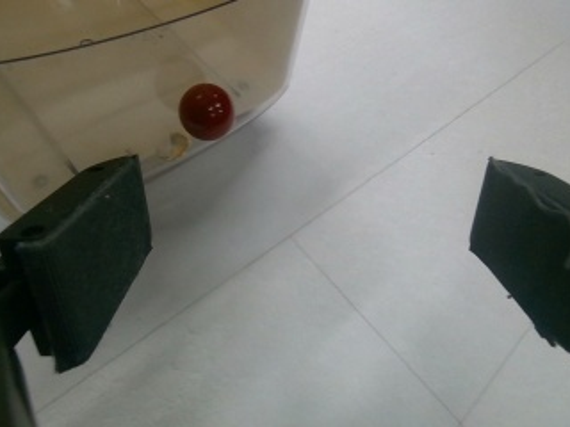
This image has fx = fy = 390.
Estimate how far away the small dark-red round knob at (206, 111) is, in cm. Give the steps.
Physical span ~ 1.7 cm
Endpoints: (206, 84), (206, 139)
Apparent span = 139 - 84 = 55 px
Distance = focal length * physical span / apparent span = 390 * 1.7 / 55 = 12.1 cm
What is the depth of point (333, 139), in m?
0.20
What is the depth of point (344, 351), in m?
0.14
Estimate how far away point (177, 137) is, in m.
0.15
